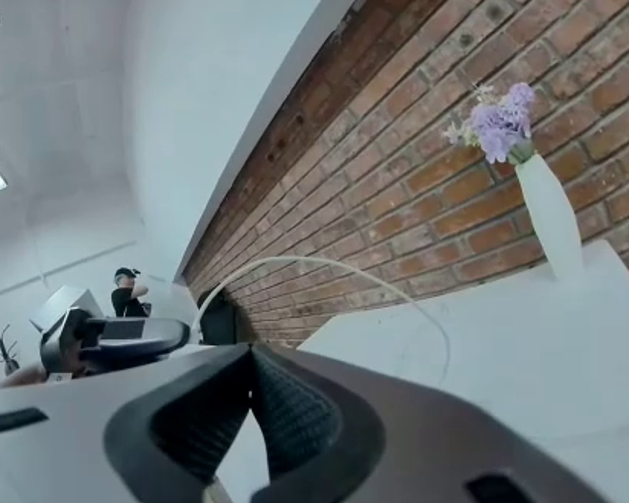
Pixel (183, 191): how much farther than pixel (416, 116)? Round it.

Around 25 inches.

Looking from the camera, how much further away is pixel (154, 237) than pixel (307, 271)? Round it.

Around 49 inches.

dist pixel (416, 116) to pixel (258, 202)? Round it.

Around 27 inches.

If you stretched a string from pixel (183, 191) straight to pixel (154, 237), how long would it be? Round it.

Around 59 inches.

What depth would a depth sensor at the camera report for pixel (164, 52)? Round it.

Around 28 inches.

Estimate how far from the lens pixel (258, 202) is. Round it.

Around 37 inches.

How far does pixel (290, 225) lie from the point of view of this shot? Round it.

Around 34 inches.

